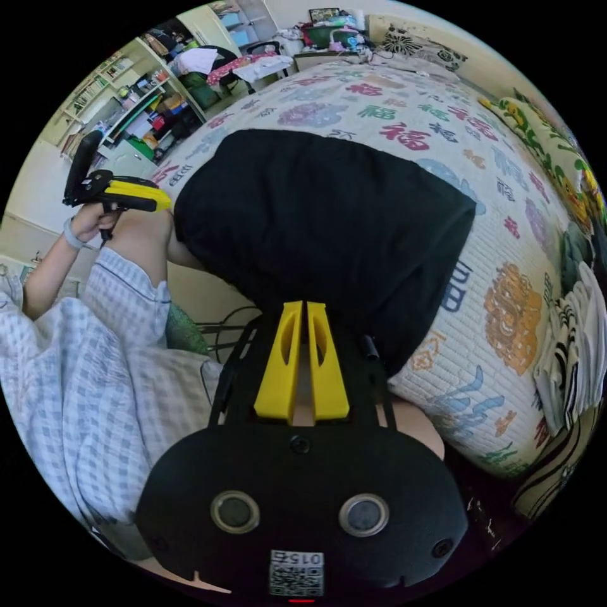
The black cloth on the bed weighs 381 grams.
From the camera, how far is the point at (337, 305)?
22.2 cm
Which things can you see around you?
I can see a bed with a patterned cover, a folded black cloth, a person in checked clothing holding another yellow-and-black gripper, shelves, and piles of fabric.
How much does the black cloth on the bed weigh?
The black cloth weighs 381 grams.
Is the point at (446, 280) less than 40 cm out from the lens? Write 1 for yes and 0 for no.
1
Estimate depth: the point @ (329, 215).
21.4 cm
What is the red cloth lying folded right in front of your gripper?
The cloth there is black, not red.
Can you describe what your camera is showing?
A gripper with yellow jaws points at a folded black cloth at the edge of a patterned bed, while a person in checked clothing holds a second gripper on the left in a cluttered bedroom.
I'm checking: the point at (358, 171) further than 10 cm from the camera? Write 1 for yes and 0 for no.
1
